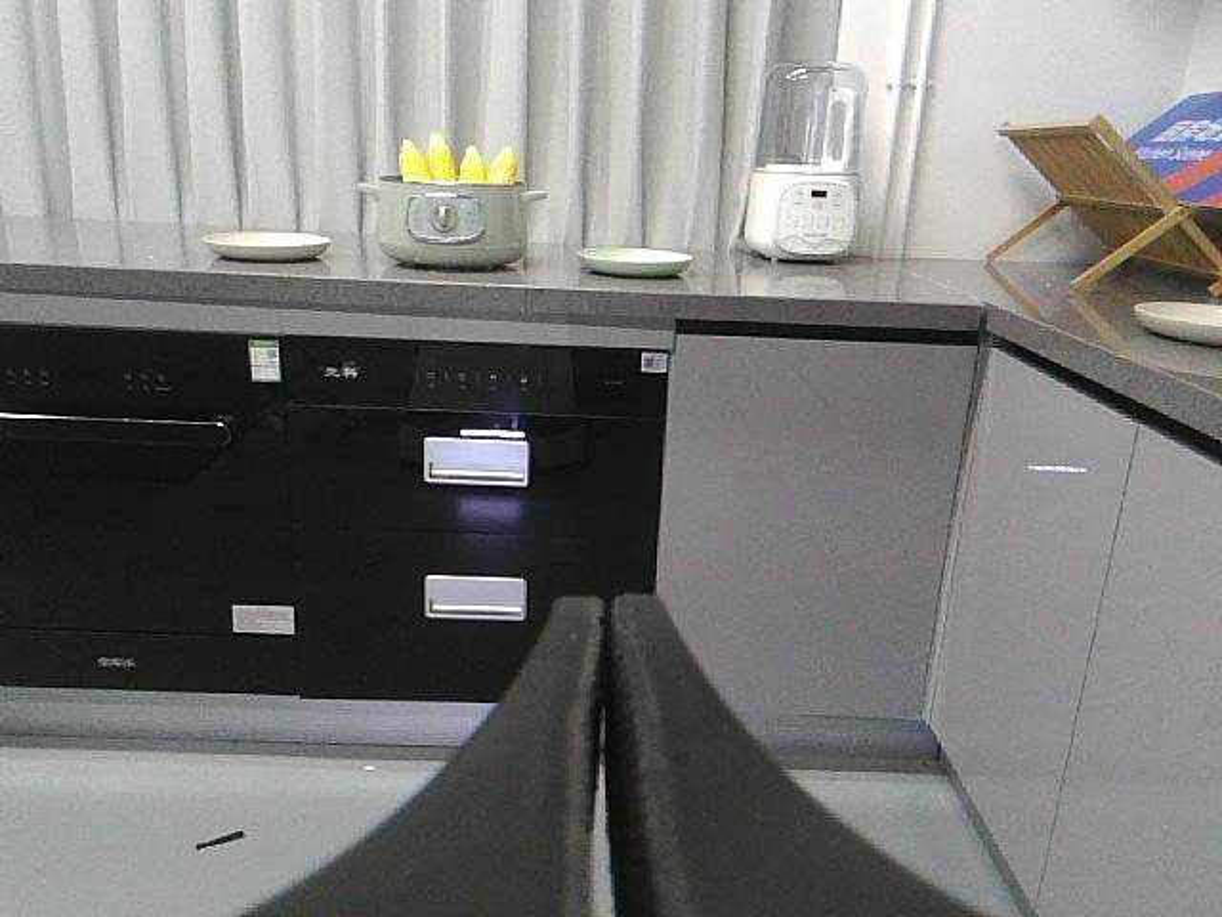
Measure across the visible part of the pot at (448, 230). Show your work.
Real size ~ 12.8 cm
Endpoints: (446, 265), (452, 181)
Size in the image = sqrt((452 - 446)**2 + (265 - 181)**2) = 84 px
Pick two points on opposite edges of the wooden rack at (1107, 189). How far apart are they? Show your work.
Real size ~ 23.1 cm
Endpoints: (1103, 273), (1111, 126)
Size in the image = sqrt((1111 - 1103)**2 + (273 - 126)**2) = 147 px
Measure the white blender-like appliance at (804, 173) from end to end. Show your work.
Real size ~ 36.5 cm
Endpoints: (797, 258), (814, 64)
Size in the image = sqrt((814 - 797)**2 + (258 - 64)**2) = 195 px
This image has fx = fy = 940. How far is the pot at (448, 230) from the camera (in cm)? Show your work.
Distance = focal length * real size / size in the image = 940 * 12.8 / 84 = 143.2 cm
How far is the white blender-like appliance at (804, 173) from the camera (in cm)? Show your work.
Distance = focal length * real size / size in the image = 940 * 36.5 / 195 = 175.9 cm
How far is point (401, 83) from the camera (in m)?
1.928
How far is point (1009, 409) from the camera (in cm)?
134.5
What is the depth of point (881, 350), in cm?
144.3
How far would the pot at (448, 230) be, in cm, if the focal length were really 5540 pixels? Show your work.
Distance = focal length * real size / size in the image = 5540 * 12.8 / 84 = 844.2 cm
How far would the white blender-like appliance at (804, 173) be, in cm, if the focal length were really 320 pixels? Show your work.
Distance = focal length * real size / size in the image = 320 * 36.5 / 195 = 59.9 cm
